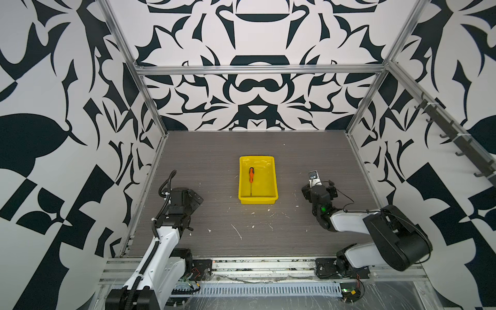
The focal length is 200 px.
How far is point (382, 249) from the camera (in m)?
0.47
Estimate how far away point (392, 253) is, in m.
0.44
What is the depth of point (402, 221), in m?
0.47
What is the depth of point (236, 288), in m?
0.72
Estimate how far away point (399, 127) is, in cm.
87.4
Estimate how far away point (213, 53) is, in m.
0.91
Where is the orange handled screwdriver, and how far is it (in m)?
(251, 171), 1.018 m
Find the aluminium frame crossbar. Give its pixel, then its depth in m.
(138, 69), 0.931 m
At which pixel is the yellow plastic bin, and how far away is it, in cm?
(257, 183), 99.6 cm
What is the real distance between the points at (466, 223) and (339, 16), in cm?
85.0
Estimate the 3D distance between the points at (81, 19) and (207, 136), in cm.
74.1
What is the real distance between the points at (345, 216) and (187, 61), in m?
0.93
